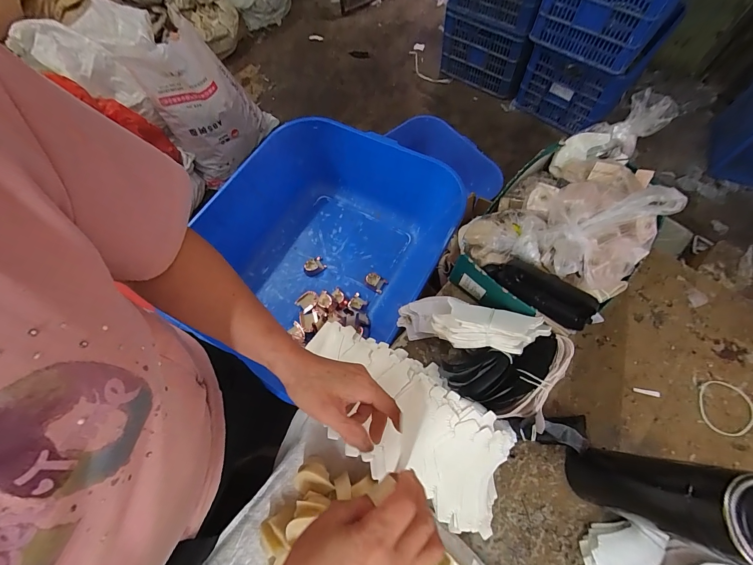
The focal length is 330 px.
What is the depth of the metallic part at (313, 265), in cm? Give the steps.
Edge pixels: (303, 271), (322, 259)
Real size ≈ 5.7 cm
Size in pixels = √((322 − 303)² + (271 − 259)²) = 22 px
Distance from the camera = focal length × real size / size in pixels = 330 × 5.7 / 22 = 85.5 cm
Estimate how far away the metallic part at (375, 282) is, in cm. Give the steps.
Edge pixels: (365, 275), (383, 287)
Real size ≈ 5.3 cm
Size in pixels = √((383 − 365)² + (287 − 275)²) = 22 px
Distance from the camera = focal length × real size / size in pixels = 330 × 5.3 / 22 = 79.5 cm
